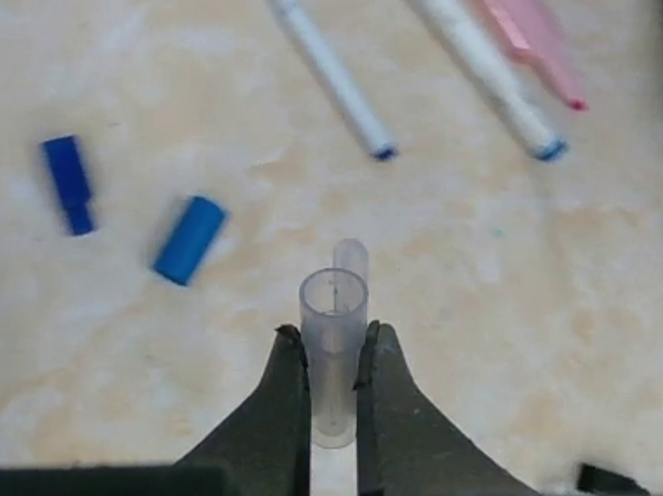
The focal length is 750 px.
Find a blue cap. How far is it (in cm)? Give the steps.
Location: (185, 251)
Opposite edges: (167, 279), (211, 202)
Size in the image = √((211 - 167)² + (279 - 202)²) = 89 px
Real size ≈ 3.2 cm
Depth = focal length · real size / size in the image = 750 · 3.2 / 89 = 27.0 cm
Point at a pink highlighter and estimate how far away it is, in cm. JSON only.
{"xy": [517, 13], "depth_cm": 33.4}
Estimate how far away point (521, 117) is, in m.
0.330
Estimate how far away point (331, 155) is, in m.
0.306
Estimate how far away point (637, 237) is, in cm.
36.1
